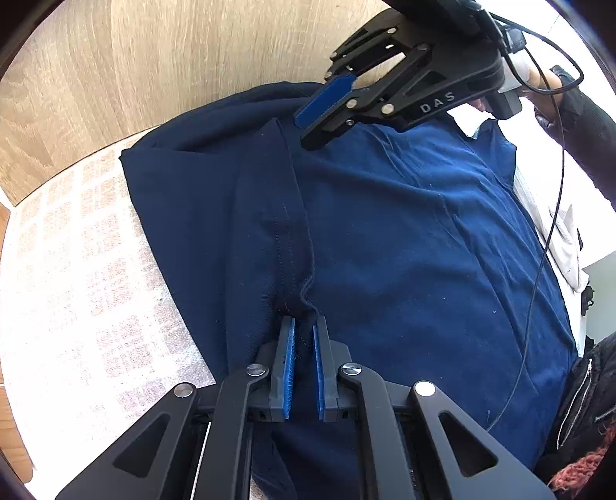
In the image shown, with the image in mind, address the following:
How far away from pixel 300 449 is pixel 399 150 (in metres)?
0.282

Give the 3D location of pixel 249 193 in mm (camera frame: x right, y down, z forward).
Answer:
(-38, -45, 154)

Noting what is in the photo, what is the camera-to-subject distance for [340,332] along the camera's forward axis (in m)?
0.138

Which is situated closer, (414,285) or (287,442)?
(287,442)

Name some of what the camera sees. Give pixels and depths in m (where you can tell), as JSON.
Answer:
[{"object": "white cloth", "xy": [558, 232]}, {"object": "navy blue garment", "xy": [404, 231], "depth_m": 0.182}, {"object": "black cable", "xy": [546, 250]}]

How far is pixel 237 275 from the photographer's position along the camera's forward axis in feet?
0.423

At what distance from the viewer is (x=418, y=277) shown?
166mm

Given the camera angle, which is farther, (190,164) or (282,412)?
(190,164)

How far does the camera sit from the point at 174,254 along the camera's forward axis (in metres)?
0.134

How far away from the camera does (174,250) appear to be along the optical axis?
0.135 meters

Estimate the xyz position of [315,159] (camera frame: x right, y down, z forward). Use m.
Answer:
(0.009, -0.084, 0.187)

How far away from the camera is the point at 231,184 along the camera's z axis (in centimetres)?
16.4

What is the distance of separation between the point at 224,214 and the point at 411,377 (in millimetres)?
170

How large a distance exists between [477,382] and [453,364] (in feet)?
0.126

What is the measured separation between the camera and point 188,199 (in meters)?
0.151

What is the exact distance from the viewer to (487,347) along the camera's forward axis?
15.7 centimetres

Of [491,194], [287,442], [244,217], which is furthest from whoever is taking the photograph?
[491,194]

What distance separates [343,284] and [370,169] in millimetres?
118
